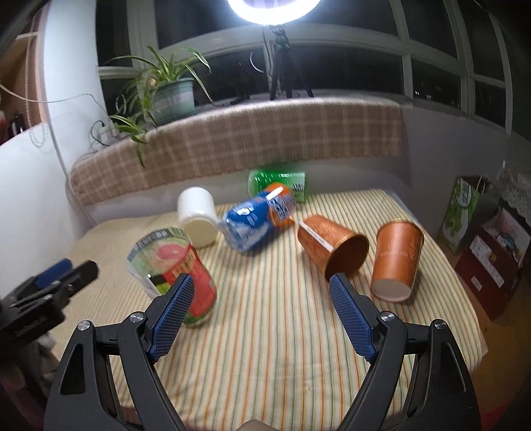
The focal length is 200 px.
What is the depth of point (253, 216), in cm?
29.2
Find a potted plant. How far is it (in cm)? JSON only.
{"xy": [169, 96], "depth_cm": 42.7}
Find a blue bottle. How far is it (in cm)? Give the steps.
Position in the image: (257, 220)
Endpoints: (225, 238), (293, 198)
Span in pixels = sqrt((293 - 225)**2 + (238 - 198)**2) = 79 px
Actual span ~ 12.7 cm
Distance from the camera = focal length * actual span / span in pixels = 200 * 12.7 / 79 = 32.2 cm
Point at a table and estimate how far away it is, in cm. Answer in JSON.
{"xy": [265, 347], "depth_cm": 18.7}
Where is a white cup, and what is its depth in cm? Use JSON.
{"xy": [197, 217], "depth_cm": 30.1}
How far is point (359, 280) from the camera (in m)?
0.237
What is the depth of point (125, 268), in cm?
31.2
